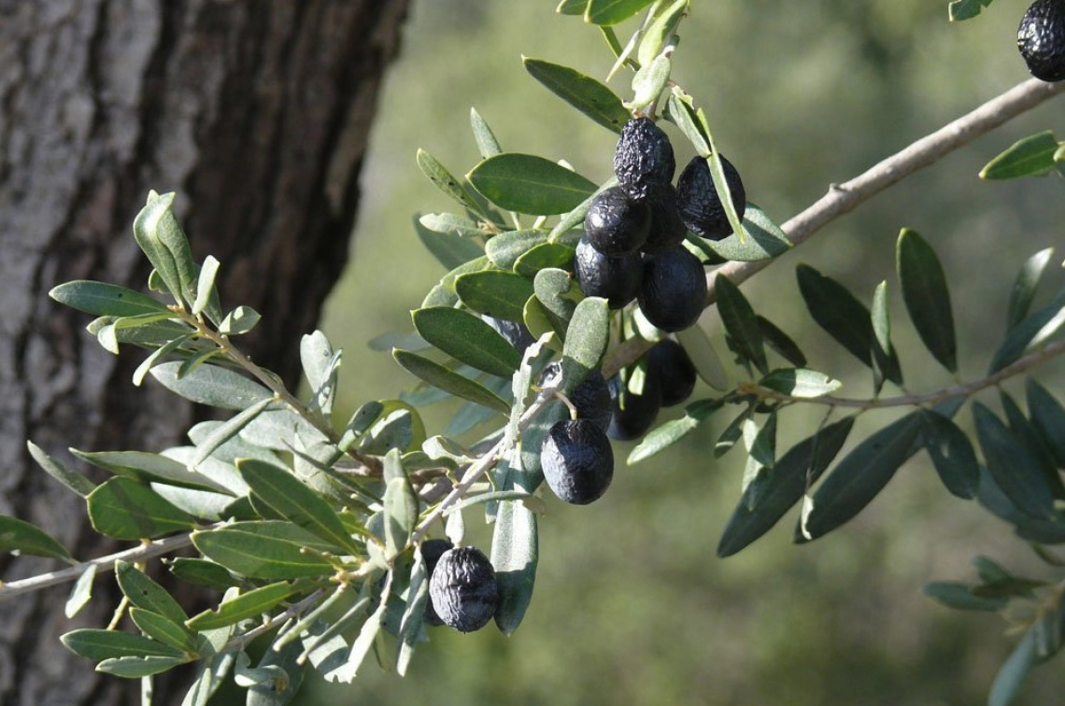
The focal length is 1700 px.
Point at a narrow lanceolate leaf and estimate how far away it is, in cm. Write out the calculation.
Pixel: (927, 296)
Edges: (904, 228), (951, 372)
Apparent span = √((951 - 904)² + (372 - 228)²) = 151 px
Actual span ≈ 4.4 cm
Depth = focal length × actual span / apparent span = 1700 × 4.4 / 151 = 49.5 cm
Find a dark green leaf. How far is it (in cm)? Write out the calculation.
Pixel: (151, 470)
Edges: (70, 450), (233, 493)
Apparent span = √((233 - 70)² + (493 - 450)²) = 169 px
Actual span ≈ 4.0 cm
Depth = focal length × actual span / apparent span = 1700 × 4.0 / 169 = 40.2 cm
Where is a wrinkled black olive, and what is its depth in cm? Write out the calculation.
Pixel: (464, 589)
Edges: (461, 546), (469, 631)
Apparent span = √((469 - 461)² + (631 - 546)²) = 85 px
Actual span ≈ 1.8 cm
Depth = focal length × actual span / apparent span = 1700 × 1.8 / 85 = 36.0 cm
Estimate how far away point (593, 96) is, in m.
0.370
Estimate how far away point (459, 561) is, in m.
0.365
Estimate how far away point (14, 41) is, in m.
0.614
